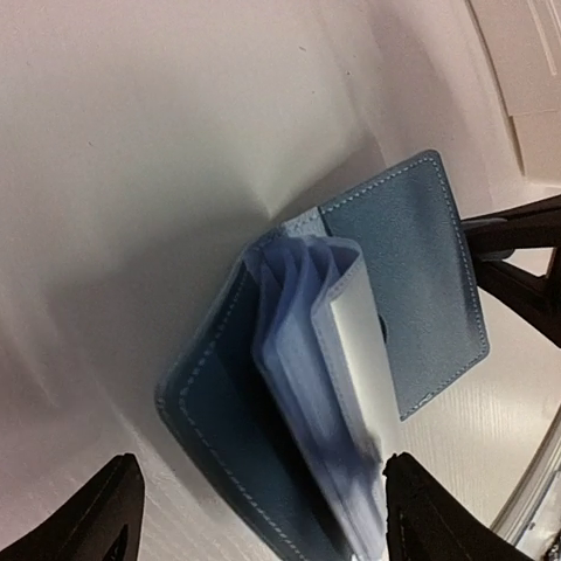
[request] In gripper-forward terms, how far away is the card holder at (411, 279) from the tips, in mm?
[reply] 69
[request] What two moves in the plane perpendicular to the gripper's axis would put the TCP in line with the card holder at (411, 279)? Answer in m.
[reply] right 0.057 / up 0.023
